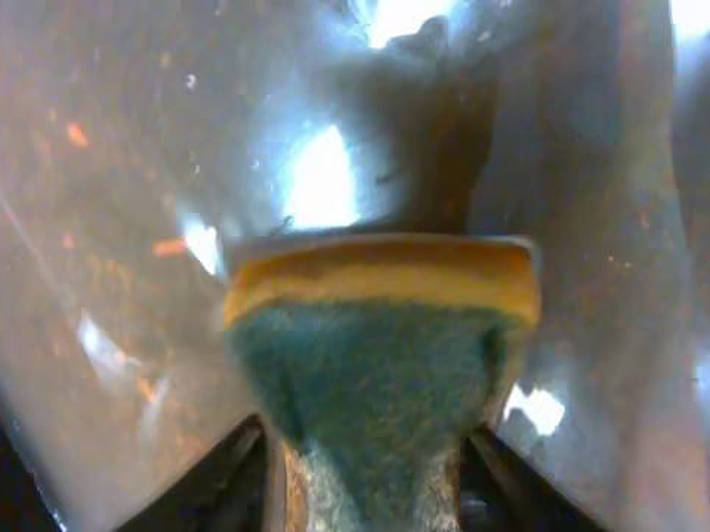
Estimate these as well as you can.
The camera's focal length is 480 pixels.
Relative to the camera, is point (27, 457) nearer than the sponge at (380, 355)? No.
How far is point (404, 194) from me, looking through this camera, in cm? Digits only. 8.5
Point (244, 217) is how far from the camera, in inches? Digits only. 3.7
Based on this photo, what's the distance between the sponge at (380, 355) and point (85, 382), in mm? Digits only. 78
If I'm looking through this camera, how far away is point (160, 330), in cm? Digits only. 10.6
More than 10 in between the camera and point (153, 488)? No.
